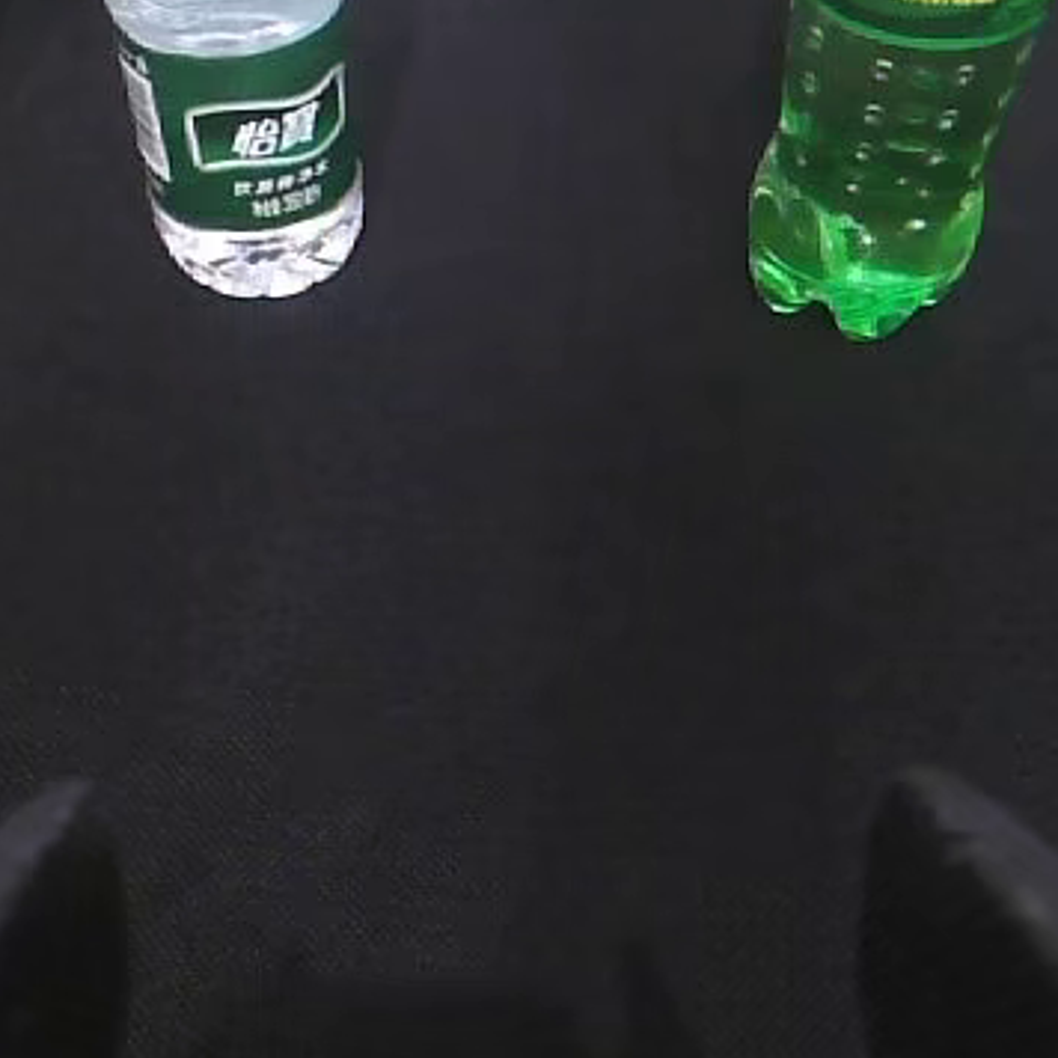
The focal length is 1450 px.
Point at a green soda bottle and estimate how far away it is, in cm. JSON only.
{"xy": [901, 111], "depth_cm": 30.5}
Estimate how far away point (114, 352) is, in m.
0.35
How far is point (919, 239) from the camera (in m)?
0.34
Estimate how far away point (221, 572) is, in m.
0.31
